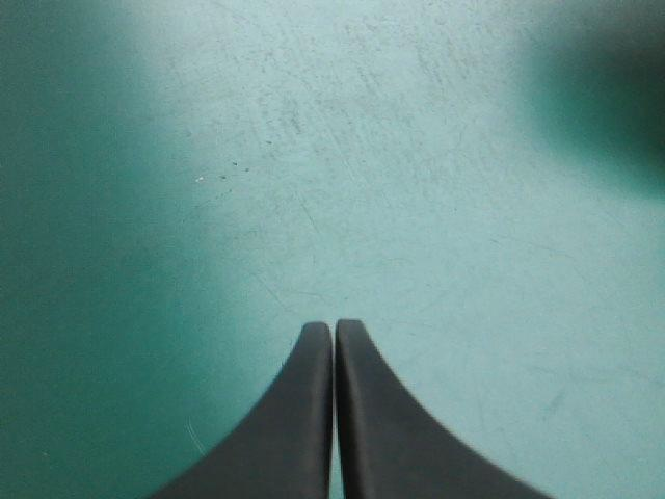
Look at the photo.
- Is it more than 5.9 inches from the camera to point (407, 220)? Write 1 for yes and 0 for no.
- 1
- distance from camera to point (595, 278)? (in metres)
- Around 0.312 metres.
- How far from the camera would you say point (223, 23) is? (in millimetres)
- Around 438 millimetres.
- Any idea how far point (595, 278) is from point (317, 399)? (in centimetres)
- Around 28.1 centimetres.
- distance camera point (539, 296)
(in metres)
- Around 0.305 metres.
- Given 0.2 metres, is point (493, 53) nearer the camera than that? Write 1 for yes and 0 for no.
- 0
